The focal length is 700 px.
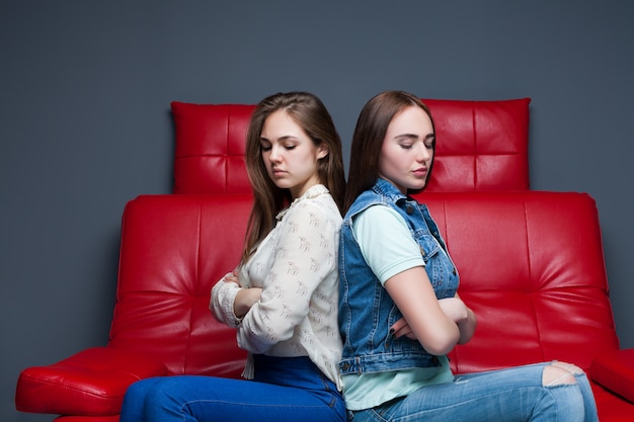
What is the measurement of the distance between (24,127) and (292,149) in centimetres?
173

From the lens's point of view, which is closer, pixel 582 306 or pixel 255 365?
pixel 255 365

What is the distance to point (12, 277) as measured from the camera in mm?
2941

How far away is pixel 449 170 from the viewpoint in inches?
110

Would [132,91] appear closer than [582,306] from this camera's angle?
No

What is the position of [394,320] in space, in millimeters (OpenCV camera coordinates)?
(172, 243, 1549)

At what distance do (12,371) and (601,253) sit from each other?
7.86 ft

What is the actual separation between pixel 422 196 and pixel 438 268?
37.1 inches

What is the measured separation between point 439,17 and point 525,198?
1.00 m

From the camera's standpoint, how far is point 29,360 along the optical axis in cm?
293

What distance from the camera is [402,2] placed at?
10.1 ft

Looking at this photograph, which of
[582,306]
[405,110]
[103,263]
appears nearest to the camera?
[405,110]

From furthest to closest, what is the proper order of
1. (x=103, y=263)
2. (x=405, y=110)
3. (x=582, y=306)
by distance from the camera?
(x=103, y=263), (x=582, y=306), (x=405, y=110)

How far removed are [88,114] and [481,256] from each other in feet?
5.77

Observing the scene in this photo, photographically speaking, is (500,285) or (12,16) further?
(12,16)

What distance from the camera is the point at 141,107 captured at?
302 centimetres

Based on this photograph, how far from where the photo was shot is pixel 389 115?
1.64 meters

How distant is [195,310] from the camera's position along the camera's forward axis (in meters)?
2.46

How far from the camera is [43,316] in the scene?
294 centimetres

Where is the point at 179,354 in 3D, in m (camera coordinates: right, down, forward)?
(-0.47, 0.49, 2.37)

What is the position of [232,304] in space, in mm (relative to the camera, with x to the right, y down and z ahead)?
(-214, 236, 1764)

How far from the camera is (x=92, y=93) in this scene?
3.02 metres

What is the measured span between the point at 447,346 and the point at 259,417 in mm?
436
